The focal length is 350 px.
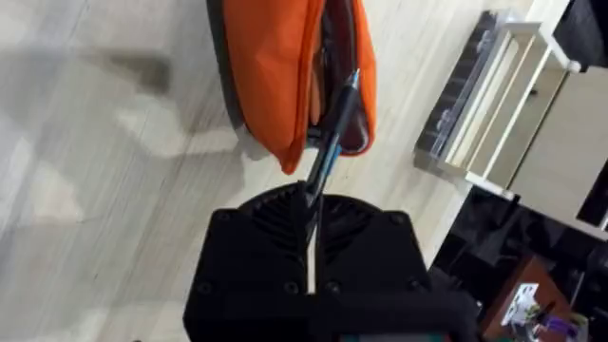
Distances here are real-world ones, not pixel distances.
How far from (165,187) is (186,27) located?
130 mm

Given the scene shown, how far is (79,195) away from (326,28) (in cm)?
21.8

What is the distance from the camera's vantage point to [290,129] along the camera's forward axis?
24.7 cm

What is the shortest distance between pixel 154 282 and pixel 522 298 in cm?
131.9

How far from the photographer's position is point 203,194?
0.31 metres

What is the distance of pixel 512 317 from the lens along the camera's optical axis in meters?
1.22

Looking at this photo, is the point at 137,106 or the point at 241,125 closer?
the point at 137,106

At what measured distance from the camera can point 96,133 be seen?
252mm

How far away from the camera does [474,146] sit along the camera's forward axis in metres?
0.42

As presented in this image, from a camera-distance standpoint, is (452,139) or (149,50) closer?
(149,50)

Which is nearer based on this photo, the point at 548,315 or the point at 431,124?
the point at 431,124

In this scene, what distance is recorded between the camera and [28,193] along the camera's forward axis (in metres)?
0.24

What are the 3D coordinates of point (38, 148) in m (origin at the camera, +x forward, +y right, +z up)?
(0.237, -0.184, 0.012)

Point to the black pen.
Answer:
(332,133)

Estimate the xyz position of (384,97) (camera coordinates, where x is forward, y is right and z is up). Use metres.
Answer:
(0.393, 0.086, 0.077)

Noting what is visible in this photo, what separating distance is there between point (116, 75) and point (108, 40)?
0.077 ft

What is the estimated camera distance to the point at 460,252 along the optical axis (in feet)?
4.31

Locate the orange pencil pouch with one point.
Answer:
(275, 77)

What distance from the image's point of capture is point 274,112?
24.5 centimetres
